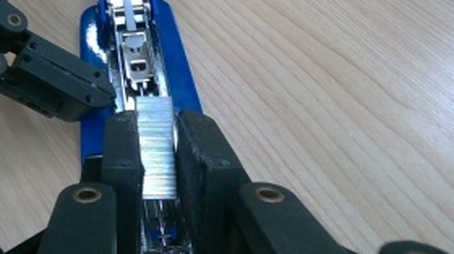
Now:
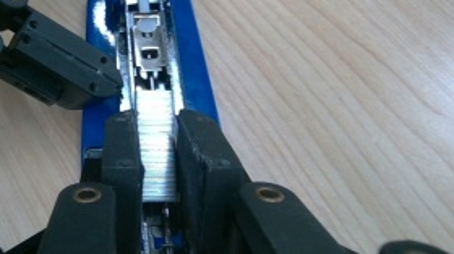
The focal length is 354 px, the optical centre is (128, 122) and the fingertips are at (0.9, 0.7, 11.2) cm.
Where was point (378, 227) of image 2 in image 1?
[360, 214]
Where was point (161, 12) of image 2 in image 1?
[147, 29]
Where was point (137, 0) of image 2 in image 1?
[124, 20]
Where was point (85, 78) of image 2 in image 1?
[81, 91]
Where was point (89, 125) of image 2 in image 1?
[88, 135]
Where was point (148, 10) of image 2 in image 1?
[135, 28]
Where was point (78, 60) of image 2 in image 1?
[74, 75]
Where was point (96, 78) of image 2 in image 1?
[91, 90]
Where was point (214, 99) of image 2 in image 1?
[201, 106]
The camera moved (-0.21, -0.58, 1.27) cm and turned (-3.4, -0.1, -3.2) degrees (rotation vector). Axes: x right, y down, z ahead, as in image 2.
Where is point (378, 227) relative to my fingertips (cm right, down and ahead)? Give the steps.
Same point in image 1: (360, 214)
Lens distortion: small
Without the rotation = (360, 214) rotated by (3.4, 0.1, 3.2) degrees = (353, 205)
Shift in x = 353 − 378 = -25 px
Pixels from centre = 353 − 128 = 225 px
Depth = (focal length × move right − pixels from centre × move ahead) / shift = (354 × (-0.21) − 225 × 1.27) / (-25) = (-74.34 − 285.75) / (-25) = -360.09 / (-25) = 14.4 cm
Right of the camera = (x − centre x) × depth / focal length = (378 − 128) × 14.4 / 354 = 10.2 cm
Down from the camera = (y − centre y) × depth / focal length = (227 − 122) × 14.4 / 354 = 4.3 cm
From the fingertips = (right, down, depth) − fingertips = (10.2, 4.3, 14.4) − (0.9, 0.7, 11.2) = (9.3, 3.6, 3.2) cm
Would the fingertips close on that exact spot? no
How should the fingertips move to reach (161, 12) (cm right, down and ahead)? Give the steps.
Same point in image 1: (147, 29)
Lens distortion: small
Without the rotation = (147, 29) rotated by (3.4, 0.1, 3.2) degrees = (154, 7)
Shift in x = 154 − 161 = -7 px, too small to triangulate
Depth ≈ 13.7 cm
Right of the camera = (x − centre x) × depth / focal length = (161 − 128) × 13.7 / 354 = 1.3 cm
Down from the camera = (y − centre y) × depth / focal length = (12 − 122) × 13.7 / 354 = -4.3 cm
From the fingertips = (right, down, depth) − fingertips = (1.3, -4.3, 13.7) − (0.9, 0.7, 11.2) = (0.4, -5.0, 2.5) cm
Would the fingertips close on that exact spot? no
